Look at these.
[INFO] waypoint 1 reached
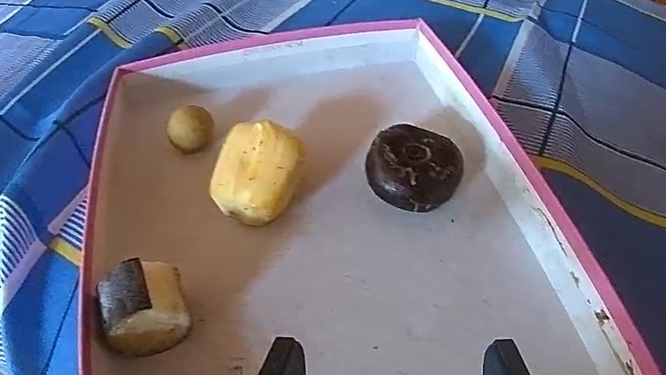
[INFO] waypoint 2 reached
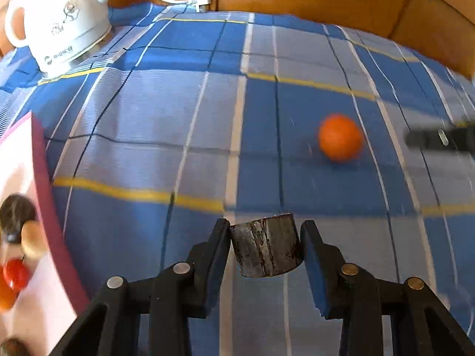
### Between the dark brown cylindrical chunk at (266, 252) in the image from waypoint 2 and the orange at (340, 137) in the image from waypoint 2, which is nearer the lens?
dark brown cylindrical chunk

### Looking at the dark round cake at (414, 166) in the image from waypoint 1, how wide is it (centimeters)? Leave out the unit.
4.3

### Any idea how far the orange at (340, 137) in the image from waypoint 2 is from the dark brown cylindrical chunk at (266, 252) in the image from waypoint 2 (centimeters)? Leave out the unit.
11.1

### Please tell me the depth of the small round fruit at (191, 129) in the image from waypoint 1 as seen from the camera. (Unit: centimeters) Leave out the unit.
22.5

